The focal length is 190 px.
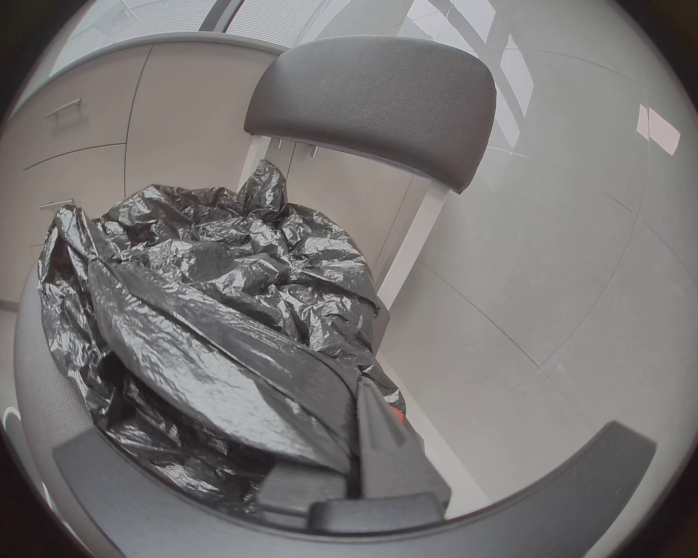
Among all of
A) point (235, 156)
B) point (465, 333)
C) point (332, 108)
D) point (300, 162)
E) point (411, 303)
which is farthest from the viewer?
point (411, 303)

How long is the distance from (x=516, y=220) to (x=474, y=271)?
6.49 inches

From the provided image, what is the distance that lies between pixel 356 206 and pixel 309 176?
0.538 feet

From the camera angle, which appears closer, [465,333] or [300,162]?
[300,162]

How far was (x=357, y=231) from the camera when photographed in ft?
1.905

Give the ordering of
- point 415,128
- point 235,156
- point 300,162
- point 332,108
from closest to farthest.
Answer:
point 415,128 < point 332,108 < point 235,156 < point 300,162

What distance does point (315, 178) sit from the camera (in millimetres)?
424

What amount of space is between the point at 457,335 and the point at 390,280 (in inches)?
14.68

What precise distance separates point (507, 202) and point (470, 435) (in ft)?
2.180

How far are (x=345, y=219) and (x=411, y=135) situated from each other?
1.223 feet

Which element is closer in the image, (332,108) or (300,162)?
(332,108)

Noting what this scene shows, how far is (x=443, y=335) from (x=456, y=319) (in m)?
0.069

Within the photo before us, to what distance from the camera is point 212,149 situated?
28.6cm

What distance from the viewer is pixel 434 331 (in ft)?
1.804

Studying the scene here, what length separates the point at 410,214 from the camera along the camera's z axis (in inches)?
24.59

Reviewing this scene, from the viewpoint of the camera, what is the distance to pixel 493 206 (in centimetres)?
38.1

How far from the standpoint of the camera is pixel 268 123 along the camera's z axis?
242 mm

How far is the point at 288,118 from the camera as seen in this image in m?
0.223

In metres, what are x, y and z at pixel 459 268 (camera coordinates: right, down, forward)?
(0.310, -0.029, 0.477)

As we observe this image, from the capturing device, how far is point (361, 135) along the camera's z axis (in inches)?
7.60

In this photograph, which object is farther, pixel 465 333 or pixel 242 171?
pixel 465 333

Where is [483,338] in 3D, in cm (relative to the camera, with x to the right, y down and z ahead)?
(35.5, 15.6, 41.6)

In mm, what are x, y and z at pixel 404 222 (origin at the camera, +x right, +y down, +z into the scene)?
(201, -199, 638)
